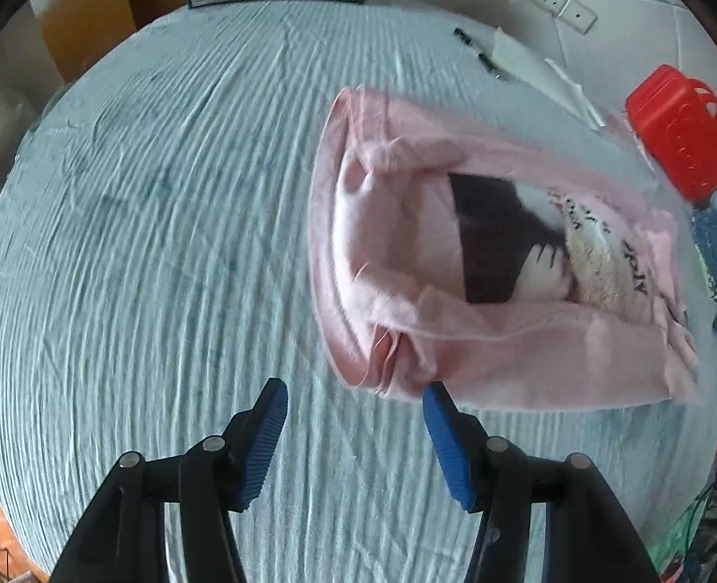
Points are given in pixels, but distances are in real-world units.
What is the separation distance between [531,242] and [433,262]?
8.8 cm

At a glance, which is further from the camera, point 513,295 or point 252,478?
point 513,295

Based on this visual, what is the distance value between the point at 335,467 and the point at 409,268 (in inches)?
4.60

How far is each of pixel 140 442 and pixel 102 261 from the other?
11.6 cm

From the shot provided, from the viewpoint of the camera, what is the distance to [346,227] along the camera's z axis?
158mm

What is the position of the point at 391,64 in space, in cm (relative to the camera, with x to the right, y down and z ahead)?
(3.4, -23.4, 24.7)

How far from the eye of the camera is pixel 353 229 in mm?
157

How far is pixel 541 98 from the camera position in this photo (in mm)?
295

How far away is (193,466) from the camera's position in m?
0.06

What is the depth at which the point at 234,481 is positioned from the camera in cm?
6.3

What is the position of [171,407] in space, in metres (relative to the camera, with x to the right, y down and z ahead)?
(-0.100, 0.060, 0.130)

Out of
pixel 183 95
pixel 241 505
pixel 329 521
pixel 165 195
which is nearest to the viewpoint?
pixel 241 505

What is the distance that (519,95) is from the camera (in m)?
0.28

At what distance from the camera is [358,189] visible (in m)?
0.17

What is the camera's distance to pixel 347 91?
0.19 metres

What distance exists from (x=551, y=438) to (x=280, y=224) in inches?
9.23

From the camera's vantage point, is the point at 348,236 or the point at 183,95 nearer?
the point at 348,236

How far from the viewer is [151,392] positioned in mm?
130

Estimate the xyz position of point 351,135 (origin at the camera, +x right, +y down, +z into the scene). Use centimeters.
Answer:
(-0.5, -10.4, 18.3)

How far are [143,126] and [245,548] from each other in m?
0.32

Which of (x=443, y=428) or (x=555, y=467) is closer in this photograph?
(x=555, y=467)

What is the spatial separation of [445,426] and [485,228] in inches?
5.73

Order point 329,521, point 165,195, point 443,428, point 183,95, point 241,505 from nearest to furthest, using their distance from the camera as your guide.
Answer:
point 241,505, point 443,428, point 329,521, point 165,195, point 183,95
